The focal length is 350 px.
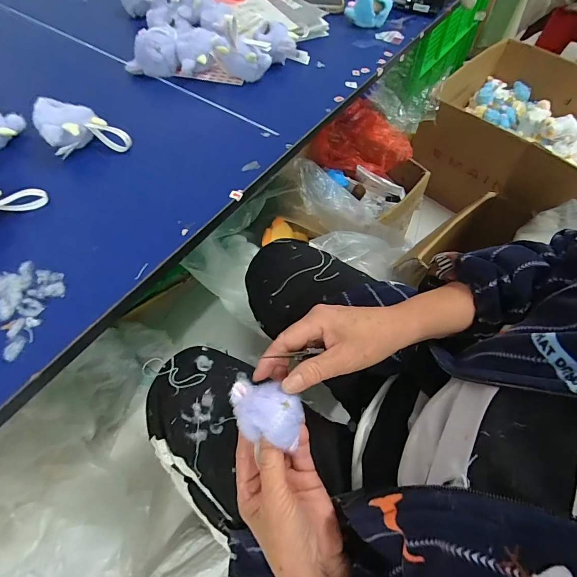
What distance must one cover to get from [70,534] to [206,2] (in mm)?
774

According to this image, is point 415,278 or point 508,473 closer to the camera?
point 508,473

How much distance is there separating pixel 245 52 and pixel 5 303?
38.0cm

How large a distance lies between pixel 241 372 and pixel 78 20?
578 millimetres

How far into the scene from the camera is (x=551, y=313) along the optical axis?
0.750ft

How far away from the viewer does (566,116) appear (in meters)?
0.984

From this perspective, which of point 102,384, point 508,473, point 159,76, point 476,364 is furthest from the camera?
point 102,384

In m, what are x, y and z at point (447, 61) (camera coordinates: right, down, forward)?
(0.568, -0.804, 1.171)

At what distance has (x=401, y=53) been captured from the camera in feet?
1.713

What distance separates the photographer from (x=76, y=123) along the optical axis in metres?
0.367

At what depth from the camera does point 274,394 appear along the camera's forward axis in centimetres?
28.7

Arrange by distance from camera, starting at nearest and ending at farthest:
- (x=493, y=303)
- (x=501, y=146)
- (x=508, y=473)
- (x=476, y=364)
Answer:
1. (x=508, y=473)
2. (x=476, y=364)
3. (x=493, y=303)
4. (x=501, y=146)

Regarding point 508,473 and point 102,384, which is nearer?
point 508,473

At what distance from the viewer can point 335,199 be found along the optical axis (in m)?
0.696

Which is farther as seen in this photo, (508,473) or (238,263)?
(238,263)

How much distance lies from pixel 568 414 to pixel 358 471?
197mm

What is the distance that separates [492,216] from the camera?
67.9cm

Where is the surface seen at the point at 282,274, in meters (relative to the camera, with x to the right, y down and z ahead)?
(-0.006, -0.020, 0.468)

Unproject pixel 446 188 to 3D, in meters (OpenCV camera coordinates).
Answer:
(0.478, -0.302, 1.009)

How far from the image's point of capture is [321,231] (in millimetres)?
772

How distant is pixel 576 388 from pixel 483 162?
92.4 cm

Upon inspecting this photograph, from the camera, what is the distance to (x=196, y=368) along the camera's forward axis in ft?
1.310

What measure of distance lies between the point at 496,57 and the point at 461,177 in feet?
1.474
